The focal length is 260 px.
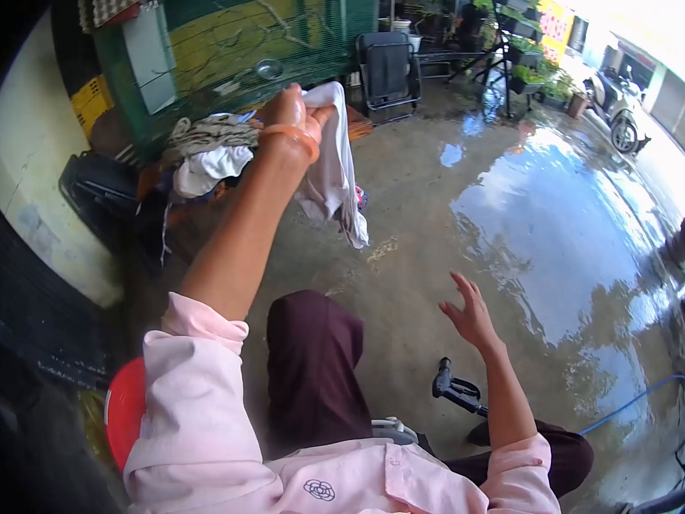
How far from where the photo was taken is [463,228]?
1.05m

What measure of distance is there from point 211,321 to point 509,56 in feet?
7.67

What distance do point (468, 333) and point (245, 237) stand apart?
0.36 meters

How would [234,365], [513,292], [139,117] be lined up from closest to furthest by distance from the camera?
[234,365] → [513,292] → [139,117]

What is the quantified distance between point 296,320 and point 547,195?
1603 millimetres

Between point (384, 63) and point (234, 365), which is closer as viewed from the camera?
point (234, 365)

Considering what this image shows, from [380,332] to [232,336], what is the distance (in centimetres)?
66.6

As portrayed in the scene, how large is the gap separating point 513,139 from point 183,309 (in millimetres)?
2187

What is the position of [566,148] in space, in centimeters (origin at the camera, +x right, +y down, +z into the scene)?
(180.0, -89.7, 143.2)

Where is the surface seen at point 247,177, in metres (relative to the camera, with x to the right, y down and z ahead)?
(-0.095, -0.077, 0.240)

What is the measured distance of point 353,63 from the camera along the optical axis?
125.0 cm

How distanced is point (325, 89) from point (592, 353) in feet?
4.58

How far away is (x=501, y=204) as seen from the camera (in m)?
1.44

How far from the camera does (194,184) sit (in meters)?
0.65

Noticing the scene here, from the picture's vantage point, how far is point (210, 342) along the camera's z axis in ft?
0.70

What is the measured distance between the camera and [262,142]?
235 millimetres

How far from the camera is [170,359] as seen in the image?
179mm

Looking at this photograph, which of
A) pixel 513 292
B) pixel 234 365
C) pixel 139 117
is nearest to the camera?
pixel 234 365

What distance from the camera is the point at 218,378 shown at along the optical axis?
0.19 metres

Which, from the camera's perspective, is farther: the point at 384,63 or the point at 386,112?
the point at 386,112

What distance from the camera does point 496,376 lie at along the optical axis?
1.089 feet

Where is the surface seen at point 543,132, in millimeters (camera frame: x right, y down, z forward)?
(1690, -1072, 1573)
